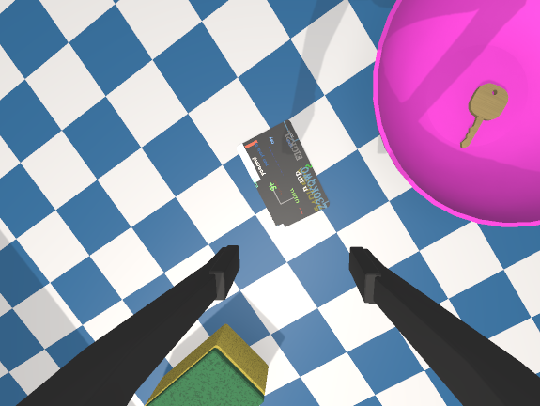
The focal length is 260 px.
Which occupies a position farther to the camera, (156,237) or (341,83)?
(156,237)

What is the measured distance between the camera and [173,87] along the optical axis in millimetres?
232

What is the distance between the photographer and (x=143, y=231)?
0.26 metres

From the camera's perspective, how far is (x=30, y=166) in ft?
0.84

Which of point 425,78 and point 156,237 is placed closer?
point 425,78

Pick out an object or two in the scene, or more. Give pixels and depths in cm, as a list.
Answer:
- bowl [469,54]: 20.0 cm
- sponge [209,385]: 22.5 cm
- card [283,175]: 23.2 cm
- key [485,107]: 20.0 cm

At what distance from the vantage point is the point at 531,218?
0.17 meters

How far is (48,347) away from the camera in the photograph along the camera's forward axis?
285 mm

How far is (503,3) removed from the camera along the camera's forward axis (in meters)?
0.18

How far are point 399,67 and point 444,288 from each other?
0.654 ft

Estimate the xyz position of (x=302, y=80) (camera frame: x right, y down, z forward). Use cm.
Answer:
(2.9, -10.6, 22.0)

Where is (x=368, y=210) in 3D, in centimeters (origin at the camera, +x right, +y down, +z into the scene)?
(9.0, 0.6, 23.0)

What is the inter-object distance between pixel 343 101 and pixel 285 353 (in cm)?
24.8

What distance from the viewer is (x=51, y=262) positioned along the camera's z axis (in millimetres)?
270

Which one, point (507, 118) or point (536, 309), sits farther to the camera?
point (536, 309)

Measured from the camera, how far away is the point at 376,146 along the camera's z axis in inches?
8.70

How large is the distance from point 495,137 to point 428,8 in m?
0.12

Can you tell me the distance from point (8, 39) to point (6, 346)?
0.31m
